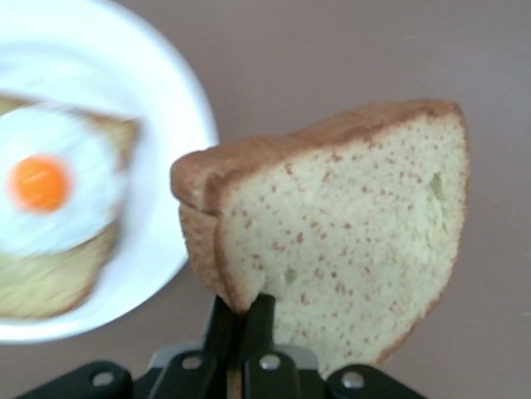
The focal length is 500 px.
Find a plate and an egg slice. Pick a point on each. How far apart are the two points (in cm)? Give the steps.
Plate: pixel (35, 38), depth ≈ 30.7 cm
Egg slice: pixel (47, 179), depth ≈ 31.5 cm
Offset in the image plane ≈ 8.8 cm
Depth offset = 31.5 − 30.7 = 0.8 cm
Total distance = √(offset in the image plane² + depth offset²) = √(8.8² + 0.8²) = 8.8 cm
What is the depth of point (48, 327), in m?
0.331
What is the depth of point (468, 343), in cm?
44.4
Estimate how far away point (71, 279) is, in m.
0.330
